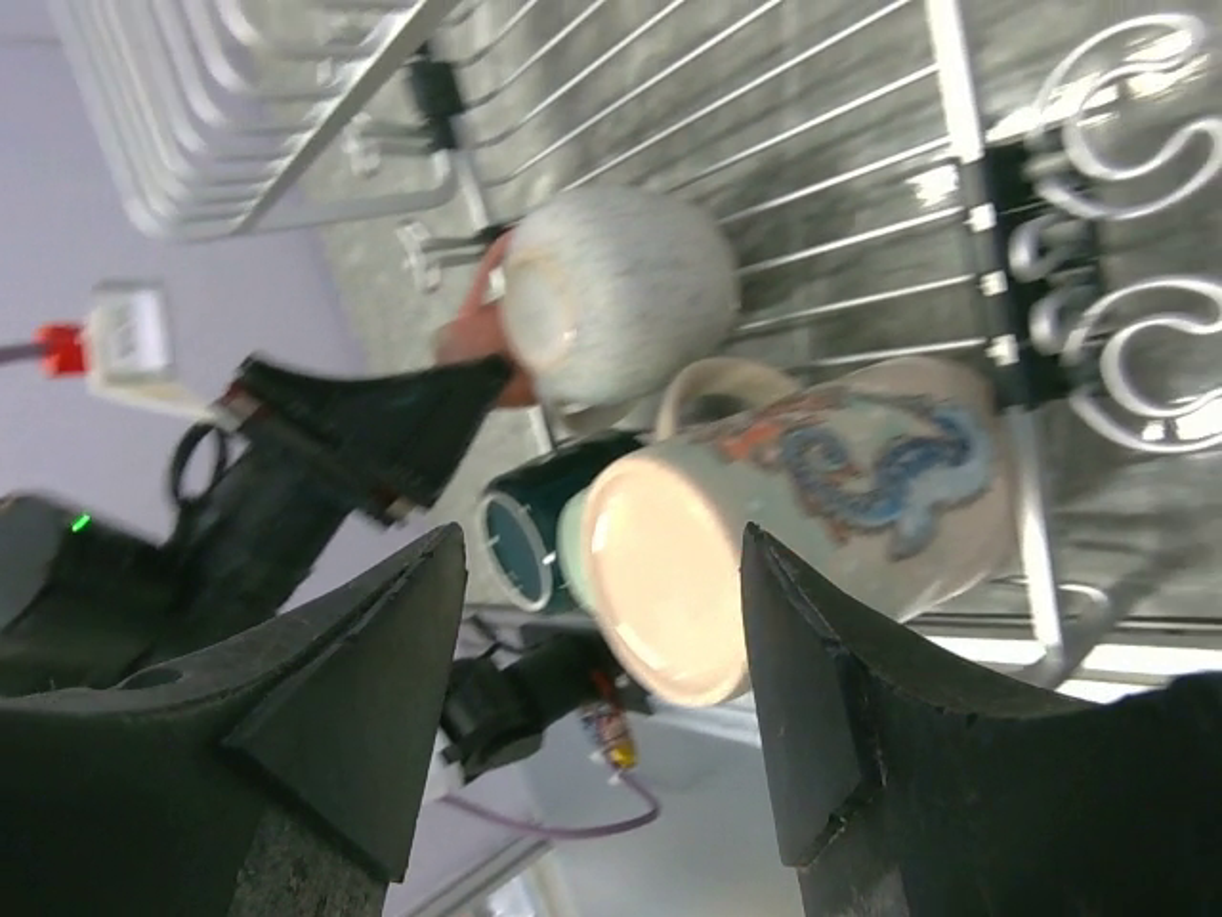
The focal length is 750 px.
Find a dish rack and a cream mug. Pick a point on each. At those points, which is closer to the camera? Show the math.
Dish rack: at (875, 201), depth ≈ 32.4 cm
Cream mug: at (875, 469), depth ≈ 21.9 cm
Compare the depths: 21.9 < 32.4
Closer: cream mug
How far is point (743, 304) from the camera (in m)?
0.401
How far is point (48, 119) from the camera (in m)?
0.766
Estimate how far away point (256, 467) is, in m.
0.316
